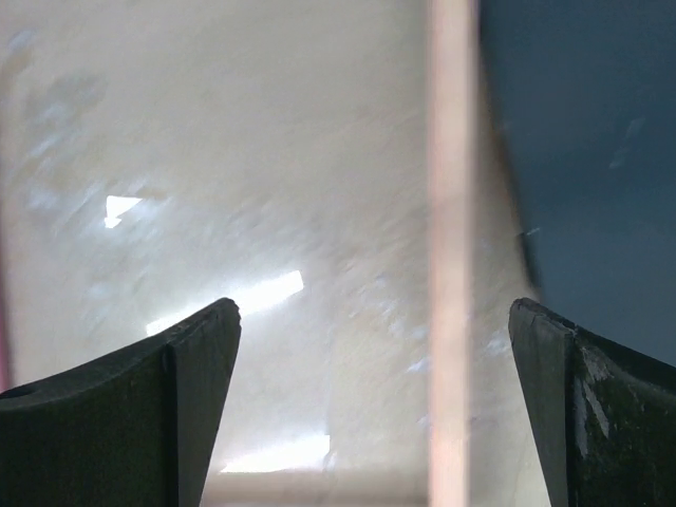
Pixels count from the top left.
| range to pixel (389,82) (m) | 0.272 |
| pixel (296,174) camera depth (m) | 0.289 |
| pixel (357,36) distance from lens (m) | 0.273 |
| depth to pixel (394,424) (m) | 0.290 |
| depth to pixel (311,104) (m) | 0.283 |
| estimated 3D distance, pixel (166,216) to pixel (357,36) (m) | 0.165 |
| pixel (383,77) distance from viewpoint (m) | 0.273 |
